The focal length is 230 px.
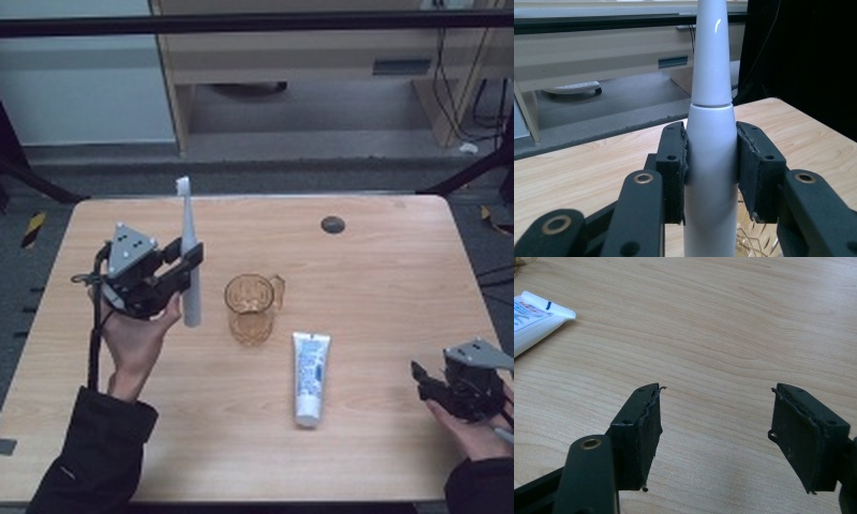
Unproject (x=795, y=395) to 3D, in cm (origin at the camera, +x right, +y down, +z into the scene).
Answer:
(4.2, 0.4, 8.6)

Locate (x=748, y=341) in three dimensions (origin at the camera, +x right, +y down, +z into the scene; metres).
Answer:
(0.054, -0.037, 0.198)

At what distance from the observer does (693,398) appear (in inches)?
6.50

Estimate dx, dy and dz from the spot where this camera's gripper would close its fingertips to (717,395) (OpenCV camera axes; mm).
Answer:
(8, 1, 55)

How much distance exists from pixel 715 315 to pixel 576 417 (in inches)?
5.73

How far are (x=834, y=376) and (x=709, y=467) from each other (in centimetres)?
12.5

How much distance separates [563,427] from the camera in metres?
0.151

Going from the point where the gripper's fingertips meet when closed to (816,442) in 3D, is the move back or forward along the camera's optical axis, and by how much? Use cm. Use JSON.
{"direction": "back", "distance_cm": 4.4}

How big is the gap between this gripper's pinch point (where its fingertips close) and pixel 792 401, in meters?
0.037

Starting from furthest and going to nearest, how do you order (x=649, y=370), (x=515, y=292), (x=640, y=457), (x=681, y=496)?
(x=515, y=292), (x=649, y=370), (x=681, y=496), (x=640, y=457)

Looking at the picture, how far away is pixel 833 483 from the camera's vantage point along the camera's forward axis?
7.0cm

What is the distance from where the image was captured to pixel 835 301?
235 mm

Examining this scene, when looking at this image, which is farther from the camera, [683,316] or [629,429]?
[683,316]

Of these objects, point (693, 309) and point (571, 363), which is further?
point (693, 309)

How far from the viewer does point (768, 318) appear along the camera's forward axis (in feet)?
0.713

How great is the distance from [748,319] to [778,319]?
2.9cm

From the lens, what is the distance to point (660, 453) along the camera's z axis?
0.143 m

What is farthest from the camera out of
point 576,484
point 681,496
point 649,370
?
point 649,370

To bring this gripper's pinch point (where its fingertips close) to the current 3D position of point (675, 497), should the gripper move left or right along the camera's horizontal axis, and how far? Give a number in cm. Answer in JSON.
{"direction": "left", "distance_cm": 2.0}

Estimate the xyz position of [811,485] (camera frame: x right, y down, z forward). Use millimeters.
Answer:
(40, 32, 72)

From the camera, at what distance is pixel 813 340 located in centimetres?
20.1

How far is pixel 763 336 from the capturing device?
7.98 inches

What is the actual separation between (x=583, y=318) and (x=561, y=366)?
2.18 inches

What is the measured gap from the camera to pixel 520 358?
183mm

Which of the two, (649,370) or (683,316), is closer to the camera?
(649,370)

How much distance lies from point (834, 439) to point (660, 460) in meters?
0.099

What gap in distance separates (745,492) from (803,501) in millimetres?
33
